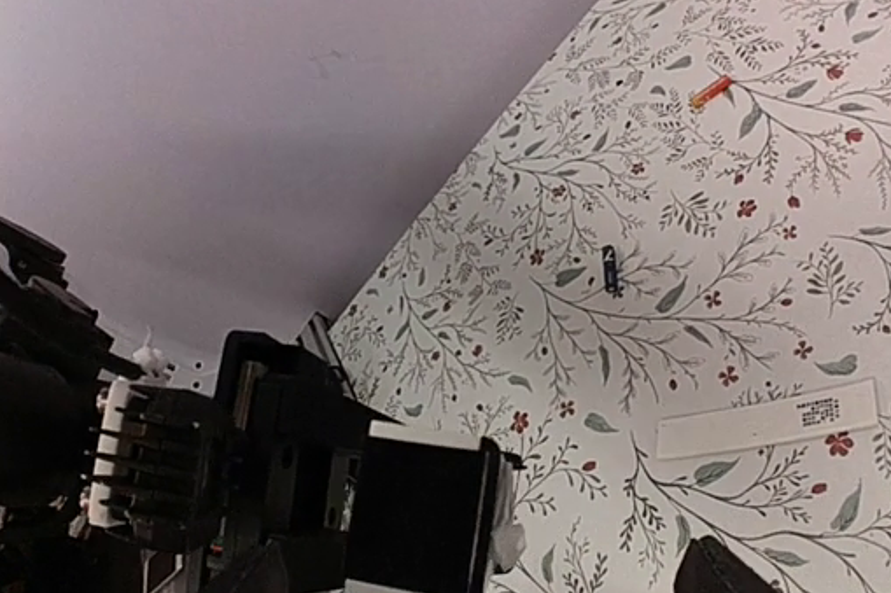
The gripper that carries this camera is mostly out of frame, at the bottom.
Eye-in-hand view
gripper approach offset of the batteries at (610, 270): 37.7 cm.
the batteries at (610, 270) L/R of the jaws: Right.
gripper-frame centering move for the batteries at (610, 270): Right: 11.4 cm; down: 11.5 cm.
